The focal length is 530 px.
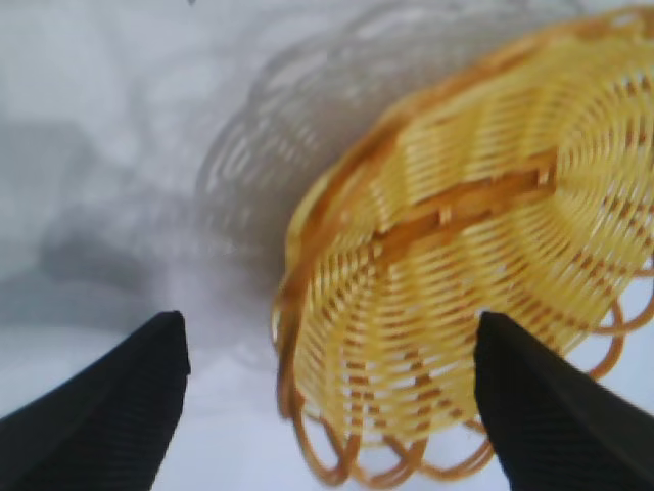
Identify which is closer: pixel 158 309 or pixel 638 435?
pixel 638 435

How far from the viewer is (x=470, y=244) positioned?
170 mm

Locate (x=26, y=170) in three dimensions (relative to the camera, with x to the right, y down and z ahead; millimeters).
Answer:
(-68, -14, 117)

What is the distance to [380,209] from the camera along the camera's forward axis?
14.9 centimetres

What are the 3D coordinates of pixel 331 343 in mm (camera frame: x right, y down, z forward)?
(-1, 32, 153)

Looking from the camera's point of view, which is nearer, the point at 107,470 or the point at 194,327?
the point at 107,470

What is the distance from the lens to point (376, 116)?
0.523 feet

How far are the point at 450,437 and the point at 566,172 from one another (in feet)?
0.427

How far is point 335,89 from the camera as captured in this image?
0.149 m

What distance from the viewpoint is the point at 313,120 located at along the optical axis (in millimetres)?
149

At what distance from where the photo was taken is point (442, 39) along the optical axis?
6.39 inches

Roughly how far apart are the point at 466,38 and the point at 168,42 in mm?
92

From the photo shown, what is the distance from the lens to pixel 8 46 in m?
0.108

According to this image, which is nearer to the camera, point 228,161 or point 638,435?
point 638,435

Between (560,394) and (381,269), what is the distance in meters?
0.077

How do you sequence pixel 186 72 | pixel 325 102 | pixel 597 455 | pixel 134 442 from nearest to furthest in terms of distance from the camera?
1. pixel 597 455
2. pixel 134 442
3. pixel 186 72
4. pixel 325 102

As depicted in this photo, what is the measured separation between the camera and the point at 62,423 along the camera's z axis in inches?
3.02

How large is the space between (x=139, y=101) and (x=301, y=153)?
1.81 inches

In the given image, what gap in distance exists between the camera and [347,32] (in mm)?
145

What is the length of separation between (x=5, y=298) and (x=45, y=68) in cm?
5.4

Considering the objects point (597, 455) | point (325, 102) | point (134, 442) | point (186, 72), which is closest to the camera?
point (597, 455)

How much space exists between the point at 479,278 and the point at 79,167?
0.123m

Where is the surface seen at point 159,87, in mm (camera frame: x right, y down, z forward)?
(-41, -34, 126)
